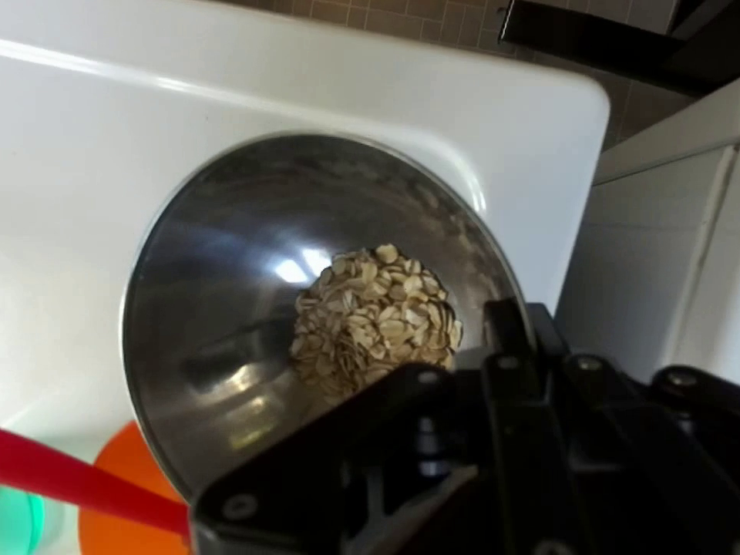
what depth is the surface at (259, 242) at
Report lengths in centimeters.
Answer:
Its depth is about 19.3 cm.
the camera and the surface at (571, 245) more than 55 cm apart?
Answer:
no
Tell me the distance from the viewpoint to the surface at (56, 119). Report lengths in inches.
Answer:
About 10.5 in from the camera.
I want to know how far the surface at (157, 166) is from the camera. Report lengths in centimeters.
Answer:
Close to 26.0 cm.
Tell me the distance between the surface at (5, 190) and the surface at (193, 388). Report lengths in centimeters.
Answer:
approx 16.2 cm
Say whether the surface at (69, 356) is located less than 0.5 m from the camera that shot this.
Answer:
yes
